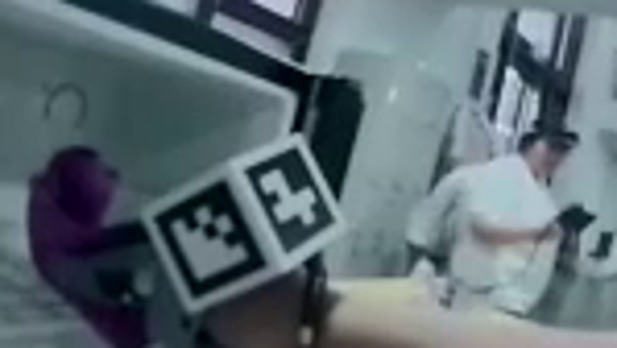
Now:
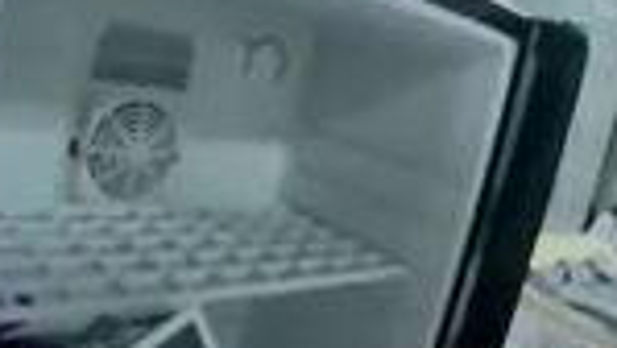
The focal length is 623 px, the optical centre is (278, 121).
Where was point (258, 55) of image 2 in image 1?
[58, 102]
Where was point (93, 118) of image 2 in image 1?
out of view
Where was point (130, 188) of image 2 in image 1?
out of view
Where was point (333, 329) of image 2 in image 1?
out of view
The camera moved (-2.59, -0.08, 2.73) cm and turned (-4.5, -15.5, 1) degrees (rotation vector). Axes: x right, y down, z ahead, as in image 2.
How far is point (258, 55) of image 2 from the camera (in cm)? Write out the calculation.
Match in image 1: (58, 102)
Lens distortion: too large to triangulate
Estimated depth ≈ 49.7 cm
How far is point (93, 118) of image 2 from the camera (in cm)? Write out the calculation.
Match in image 1: out of view, so can't triangulate
Estimated depth ≈ 42.8 cm
